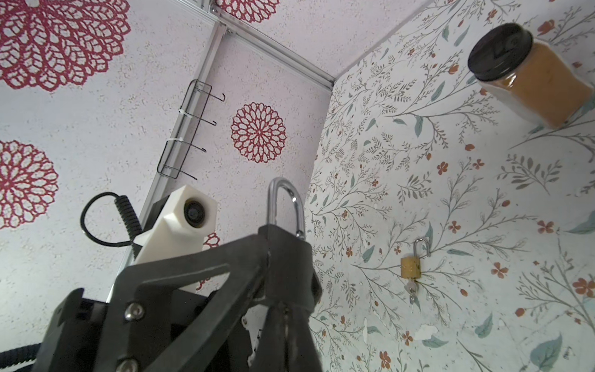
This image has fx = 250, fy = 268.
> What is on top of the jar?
A dark lid
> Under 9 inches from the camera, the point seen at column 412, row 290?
Nope
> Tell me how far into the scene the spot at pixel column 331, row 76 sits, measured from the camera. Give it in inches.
32.6 inches
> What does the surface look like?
It is a white surface with a floral pattern of orange-red flowers and grey-green leaves.
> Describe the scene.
A dark robotic gripper holds something with a silver metal loop, like a padlock shackle. Beyond it are a small brass padlock and a dark-lidded jar with orange-brown contents. Red lacy round decorations and a black wire hook rack are on the pale speckled panels to the left.
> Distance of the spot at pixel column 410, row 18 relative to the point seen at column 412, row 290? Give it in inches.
19.7 inches
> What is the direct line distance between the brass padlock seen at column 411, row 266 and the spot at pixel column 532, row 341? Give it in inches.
4.9 inches
